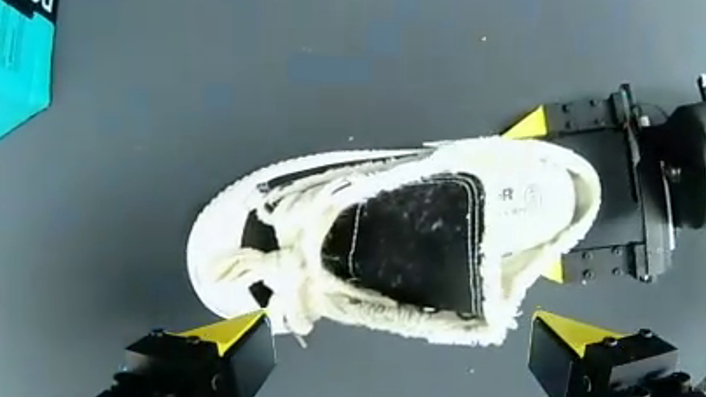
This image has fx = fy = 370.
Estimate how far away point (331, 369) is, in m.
0.240
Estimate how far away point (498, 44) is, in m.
0.260
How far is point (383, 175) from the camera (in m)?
0.151
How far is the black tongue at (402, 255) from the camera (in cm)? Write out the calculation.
True size ~ 5.1 cm
Edges: (402, 186), (402, 305)
Size in pixels = 305 - 186 = 119 px
Depth = focal length * true size / size in pixels = 370 * 5.1 / 119 = 15.9 cm
